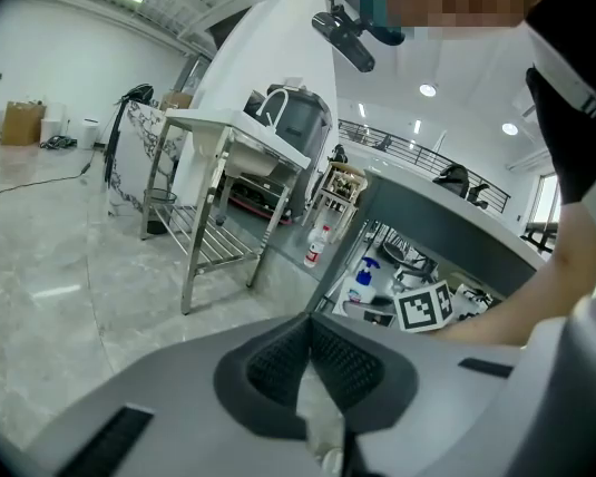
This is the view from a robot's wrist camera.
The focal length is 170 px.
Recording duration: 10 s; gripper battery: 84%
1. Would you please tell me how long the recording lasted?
The recording lasted 10 s.
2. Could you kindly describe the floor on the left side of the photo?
It is a shiny, pale floor with a marble-like look.
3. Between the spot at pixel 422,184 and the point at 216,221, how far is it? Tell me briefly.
About 0.9 m apart.
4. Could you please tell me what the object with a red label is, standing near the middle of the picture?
A plastic bottle
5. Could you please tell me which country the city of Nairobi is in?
Kenya
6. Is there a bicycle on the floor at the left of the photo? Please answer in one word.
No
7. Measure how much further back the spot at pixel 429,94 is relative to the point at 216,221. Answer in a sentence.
Depth difference is 2.4 m.
